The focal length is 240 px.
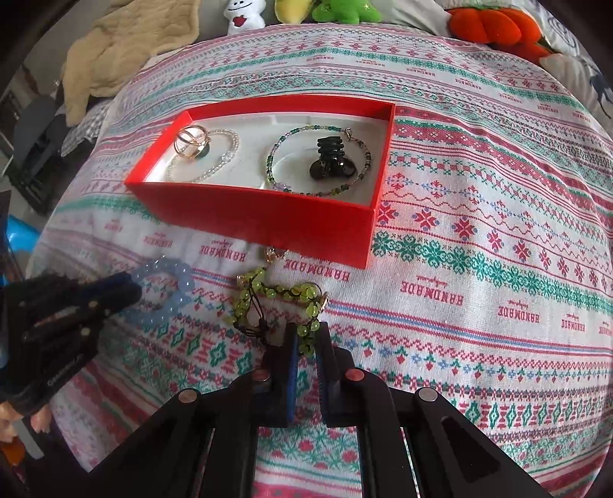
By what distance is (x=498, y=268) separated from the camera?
0.399 ft

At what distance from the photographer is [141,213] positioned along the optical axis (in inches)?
7.15

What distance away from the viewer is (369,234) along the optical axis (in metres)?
0.101

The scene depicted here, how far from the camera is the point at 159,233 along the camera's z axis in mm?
178

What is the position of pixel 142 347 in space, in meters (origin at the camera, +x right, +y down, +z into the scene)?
(-0.121, 0.057, 0.135)

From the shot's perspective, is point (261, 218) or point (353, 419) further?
point (261, 218)

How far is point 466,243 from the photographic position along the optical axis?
12.9 centimetres

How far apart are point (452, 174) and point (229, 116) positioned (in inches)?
7.30

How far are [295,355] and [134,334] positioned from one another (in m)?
0.136

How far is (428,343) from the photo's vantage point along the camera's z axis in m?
0.117

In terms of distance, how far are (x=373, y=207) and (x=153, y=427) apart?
106 millimetres

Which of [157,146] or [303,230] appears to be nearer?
[303,230]

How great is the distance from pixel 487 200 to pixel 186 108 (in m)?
0.352

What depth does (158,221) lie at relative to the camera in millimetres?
183

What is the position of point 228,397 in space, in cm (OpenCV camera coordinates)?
(-2.5, 4.1, 6.5)

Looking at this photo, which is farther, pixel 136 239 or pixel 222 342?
pixel 136 239

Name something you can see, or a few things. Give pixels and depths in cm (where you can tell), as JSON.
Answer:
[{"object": "red box", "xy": [268, 218], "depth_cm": 11.7}, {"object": "beige blanket", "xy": [115, 49]}, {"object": "black hair clip", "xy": [331, 161], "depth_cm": 11.3}, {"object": "orange cushion", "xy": [490, 26]}, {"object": "cloth", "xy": [497, 229], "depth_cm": 12.9}, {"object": "green bead bracelet", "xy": [268, 295]}]

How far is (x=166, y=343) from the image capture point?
0.135 meters
